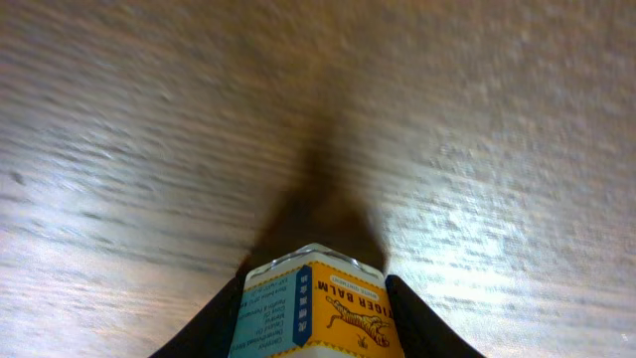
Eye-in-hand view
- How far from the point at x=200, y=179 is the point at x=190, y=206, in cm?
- 0.9 cm
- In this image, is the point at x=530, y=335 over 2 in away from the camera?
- yes
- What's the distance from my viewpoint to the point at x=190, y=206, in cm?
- 8.2 cm
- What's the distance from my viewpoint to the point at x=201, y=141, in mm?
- 73 mm
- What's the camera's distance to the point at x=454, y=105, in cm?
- 7.3 cm
